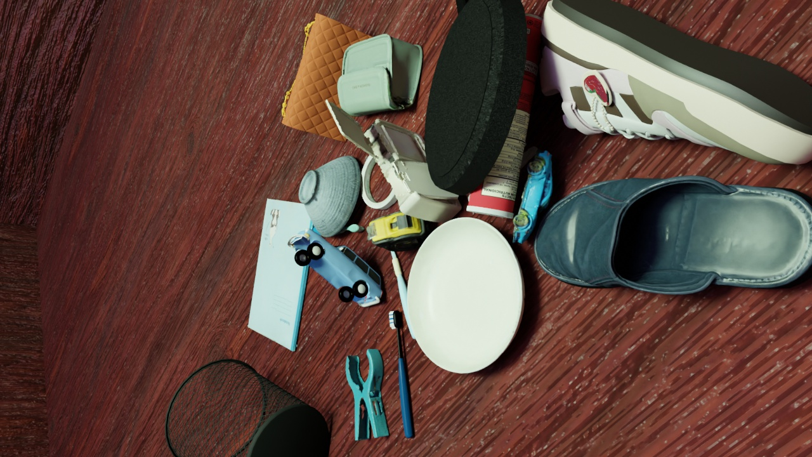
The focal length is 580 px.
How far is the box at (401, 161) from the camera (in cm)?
71.5
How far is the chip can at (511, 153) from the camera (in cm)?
63.8
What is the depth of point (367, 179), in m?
0.857
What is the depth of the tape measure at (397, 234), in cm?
77.0
